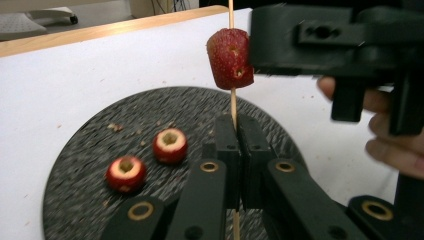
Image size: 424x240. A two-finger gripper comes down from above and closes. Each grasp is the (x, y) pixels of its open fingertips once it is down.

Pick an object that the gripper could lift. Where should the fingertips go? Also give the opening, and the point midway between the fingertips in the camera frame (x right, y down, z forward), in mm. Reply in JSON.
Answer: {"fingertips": [[83, 167], [169, 184]], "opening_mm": 69, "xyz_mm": [-68, 45, 174]}

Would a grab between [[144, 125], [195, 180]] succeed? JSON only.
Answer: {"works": true}

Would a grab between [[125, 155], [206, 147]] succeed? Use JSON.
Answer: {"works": false, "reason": "blocked"}

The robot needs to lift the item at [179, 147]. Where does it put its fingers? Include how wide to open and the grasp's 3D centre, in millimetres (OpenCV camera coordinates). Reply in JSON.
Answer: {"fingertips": [[139, 146], [197, 155]], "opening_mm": 53, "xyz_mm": [-40, 28, 198]}

